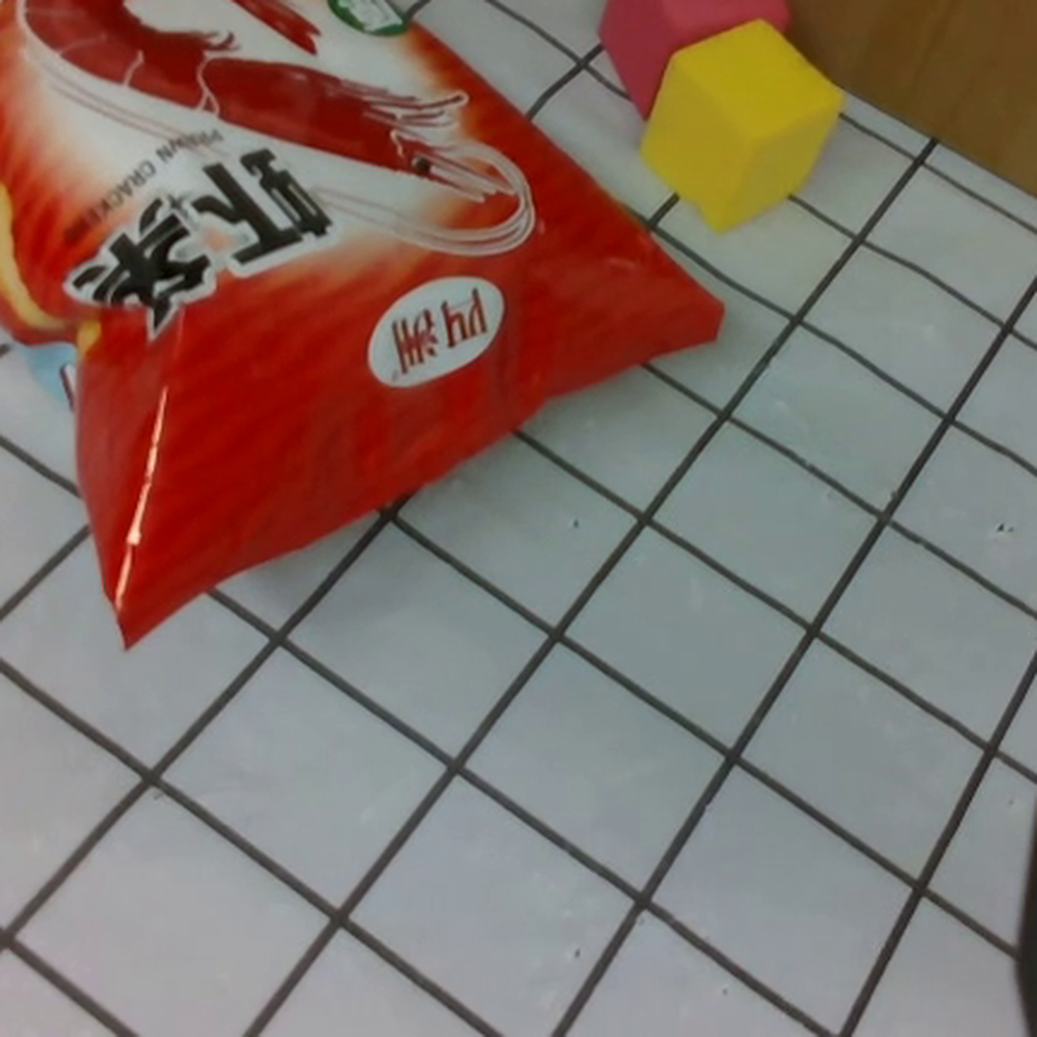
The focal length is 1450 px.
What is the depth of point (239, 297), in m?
0.27
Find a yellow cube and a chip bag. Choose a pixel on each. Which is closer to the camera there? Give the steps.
Yellow cube: at (742, 121), depth ≈ 36.8 cm
Chip bag: at (313, 265), depth ≈ 28.2 cm
Depths: 28.2 < 36.8
Answer: chip bag
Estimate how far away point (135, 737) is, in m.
0.29
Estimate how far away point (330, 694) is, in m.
0.31
